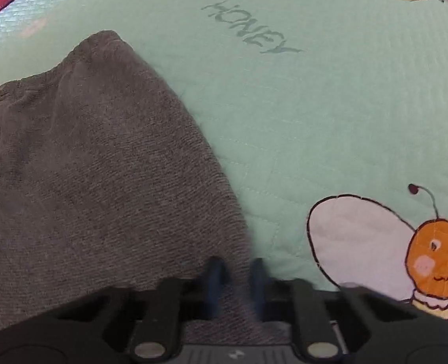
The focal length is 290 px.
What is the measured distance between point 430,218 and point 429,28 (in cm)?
28.4

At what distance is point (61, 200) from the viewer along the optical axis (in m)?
0.152

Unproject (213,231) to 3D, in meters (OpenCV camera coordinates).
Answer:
(-0.005, 0.024, 0.144)

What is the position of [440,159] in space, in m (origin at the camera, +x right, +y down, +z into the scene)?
(0.170, -0.020, 0.186)

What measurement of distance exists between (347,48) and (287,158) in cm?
15.0

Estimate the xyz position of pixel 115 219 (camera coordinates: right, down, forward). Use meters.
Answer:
(-0.058, 0.019, 0.147)

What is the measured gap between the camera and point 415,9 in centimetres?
30.1

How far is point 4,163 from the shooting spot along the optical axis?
0.161m

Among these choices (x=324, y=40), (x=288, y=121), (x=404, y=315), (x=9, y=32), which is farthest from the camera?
(x=9, y=32)

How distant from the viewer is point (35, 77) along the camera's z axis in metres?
0.211

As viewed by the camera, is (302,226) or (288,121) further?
(288,121)

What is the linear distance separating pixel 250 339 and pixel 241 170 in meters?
0.106

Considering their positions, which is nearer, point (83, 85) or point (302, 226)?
point (302, 226)

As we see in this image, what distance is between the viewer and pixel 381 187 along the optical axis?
17.9 cm

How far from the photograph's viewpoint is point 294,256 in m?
0.162

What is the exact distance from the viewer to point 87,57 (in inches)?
9.28

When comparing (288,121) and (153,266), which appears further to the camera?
(288,121)

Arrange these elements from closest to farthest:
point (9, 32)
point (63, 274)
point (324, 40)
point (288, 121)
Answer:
1. point (63, 274)
2. point (288, 121)
3. point (324, 40)
4. point (9, 32)

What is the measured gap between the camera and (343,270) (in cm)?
15.6

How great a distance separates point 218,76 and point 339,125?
10.7 cm

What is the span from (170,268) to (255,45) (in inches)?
8.42

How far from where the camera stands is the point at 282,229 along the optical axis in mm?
171

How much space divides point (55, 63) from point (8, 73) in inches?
3.38
